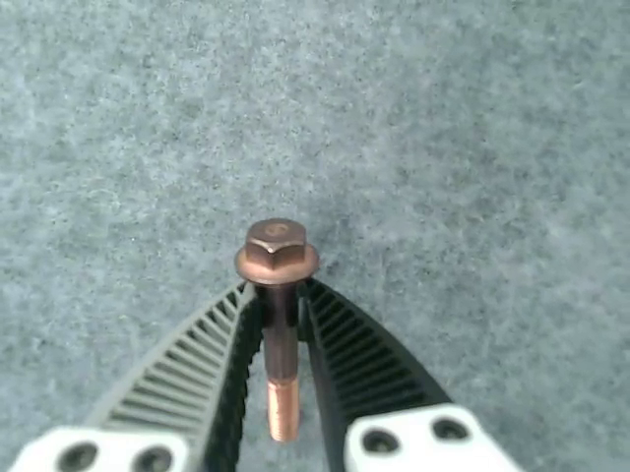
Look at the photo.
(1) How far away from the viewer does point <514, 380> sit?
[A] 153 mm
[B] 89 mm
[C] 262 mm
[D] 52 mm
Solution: A
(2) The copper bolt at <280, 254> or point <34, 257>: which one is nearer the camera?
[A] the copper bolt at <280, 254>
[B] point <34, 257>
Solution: A
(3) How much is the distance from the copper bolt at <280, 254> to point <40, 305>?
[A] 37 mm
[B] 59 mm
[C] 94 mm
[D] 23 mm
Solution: C
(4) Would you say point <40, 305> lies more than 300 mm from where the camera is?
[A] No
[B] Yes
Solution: A
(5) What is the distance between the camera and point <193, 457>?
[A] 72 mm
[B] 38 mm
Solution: A
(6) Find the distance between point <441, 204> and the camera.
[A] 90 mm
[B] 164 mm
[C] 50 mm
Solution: B
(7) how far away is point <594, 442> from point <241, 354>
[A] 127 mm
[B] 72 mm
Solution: A
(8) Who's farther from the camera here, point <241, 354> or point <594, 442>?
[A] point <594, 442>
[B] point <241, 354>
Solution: A
